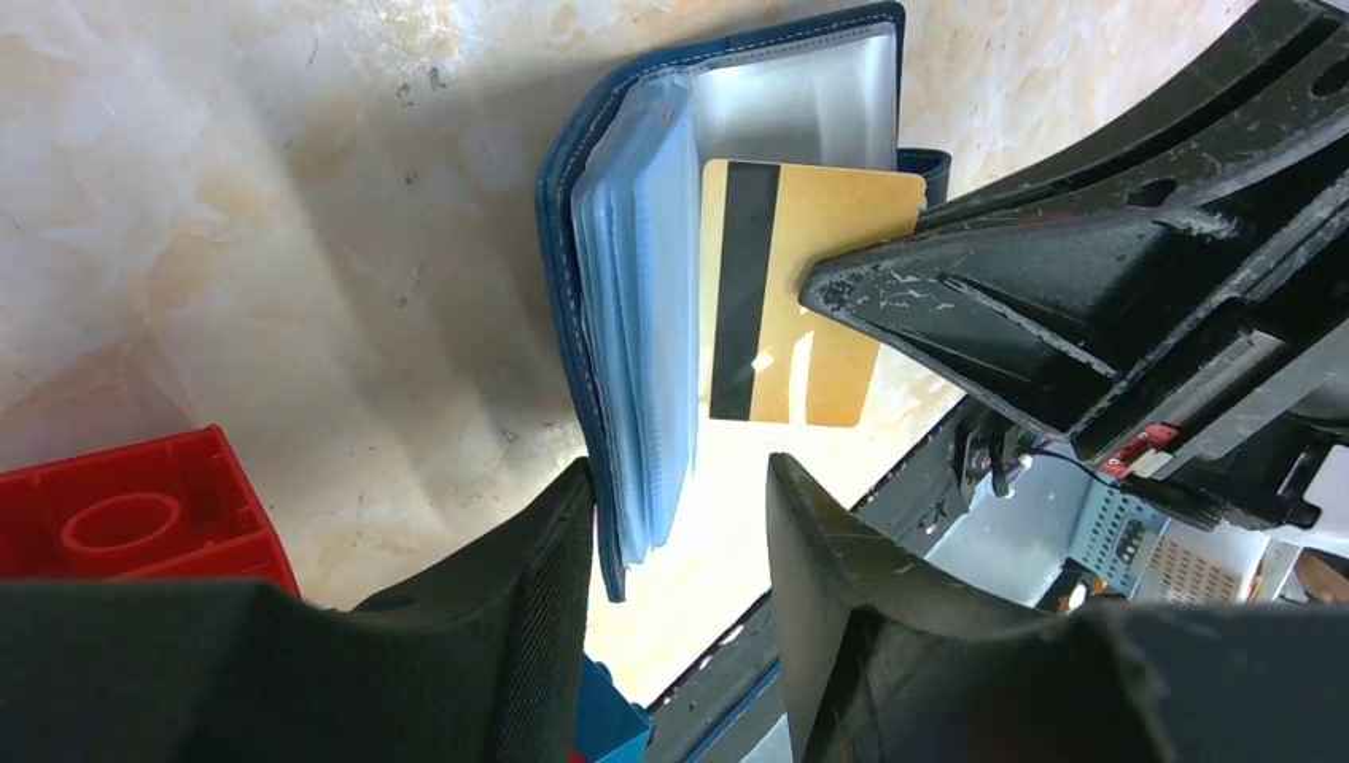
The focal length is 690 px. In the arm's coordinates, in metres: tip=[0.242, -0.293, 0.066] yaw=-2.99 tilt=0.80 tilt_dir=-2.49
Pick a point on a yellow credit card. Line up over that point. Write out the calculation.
Yellow credit card: at (789, 213)
Spot straight below the gripper: (667, 458)
Offset right in the picture ≈ 0.054 m
Offset up in the picture ≈ 0.042 m
Picture right, in the arm's axes = (cos(yaw), sin(yaw)) = (cos(-2.99), sin(-2.99)) = (-0.989, -0.151)
Picture up, in the arm's axes = (-sin(yaw), cos(yaw)) = (0.151, -0.989)
Move = offset right × picture right + offset up × picture up = 0.054 × (-0.989, -0.151) + 0.042 × (0.151, -0.989) = (-0.047, -0.050) m
New position = tip + move = (0.242, -0.293) + (-0.047, -0.050) = (0.195, -0.343) m
Length of the move = √((-0.047)² + (-0.050)²) = 0.069 m
Already lined up (within 0.02 m)? 0.069 ≥ 0.02, so no
